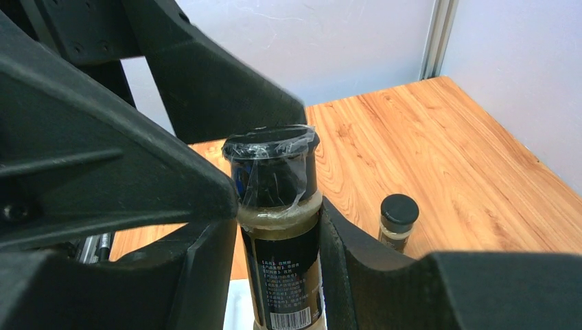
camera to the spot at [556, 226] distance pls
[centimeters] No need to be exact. Looking through the camera, the spot at [556, 226] is about 40 cm away.
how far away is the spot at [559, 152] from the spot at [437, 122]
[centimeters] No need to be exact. The estimated distance from the spot at [559, 152] to the spot at [437, 122] is 18 cm.
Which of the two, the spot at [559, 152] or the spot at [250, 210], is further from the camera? Comparing the spot at [250, 210] and the spot at [559, 152], the more distant object is the spot at [559, 152].
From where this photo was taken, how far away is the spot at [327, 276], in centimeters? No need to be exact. The picture puts the spot at [327, 276] at a depth of 10 cm.
